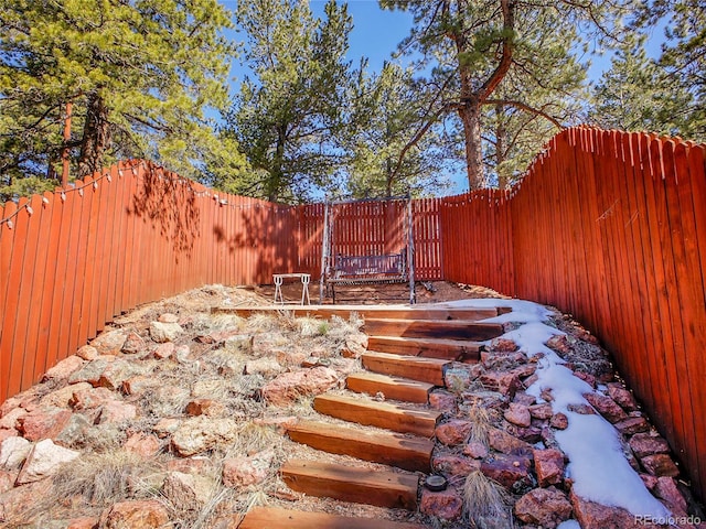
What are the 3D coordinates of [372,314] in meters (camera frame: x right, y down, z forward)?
(0.19, 0.48, 3.39)

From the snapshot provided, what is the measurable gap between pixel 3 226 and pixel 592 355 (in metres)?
4.16

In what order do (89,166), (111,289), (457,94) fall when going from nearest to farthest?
(111,289), (89,166), (457,94)

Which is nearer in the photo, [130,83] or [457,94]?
[130,83]

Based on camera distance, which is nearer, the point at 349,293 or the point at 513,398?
the point at 513,398

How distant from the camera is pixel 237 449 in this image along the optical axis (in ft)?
6.68

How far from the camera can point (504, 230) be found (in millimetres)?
5008

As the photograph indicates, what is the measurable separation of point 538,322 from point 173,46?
5963 millimetres

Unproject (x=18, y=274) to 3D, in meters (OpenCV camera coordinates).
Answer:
(-2.49, 0.08, 2.61)

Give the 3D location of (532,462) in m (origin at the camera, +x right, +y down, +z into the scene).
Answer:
(0.87, 0.96, 1.71)

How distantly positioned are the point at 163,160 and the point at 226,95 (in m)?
1.40

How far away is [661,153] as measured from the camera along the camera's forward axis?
1689 millimetres

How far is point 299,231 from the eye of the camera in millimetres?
7246

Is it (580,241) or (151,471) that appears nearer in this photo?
(151,471)

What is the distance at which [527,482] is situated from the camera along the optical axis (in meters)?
1.63

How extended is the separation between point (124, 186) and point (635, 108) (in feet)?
31.8

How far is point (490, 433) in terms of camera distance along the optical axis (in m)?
1.89

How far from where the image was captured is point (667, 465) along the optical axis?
158 centimetres

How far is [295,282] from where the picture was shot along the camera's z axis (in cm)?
725

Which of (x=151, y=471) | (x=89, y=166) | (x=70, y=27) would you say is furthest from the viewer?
(x=89, y=166)

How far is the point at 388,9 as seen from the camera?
6883 mm

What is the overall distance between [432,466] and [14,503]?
2142mm

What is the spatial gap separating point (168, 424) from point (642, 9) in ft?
26.9
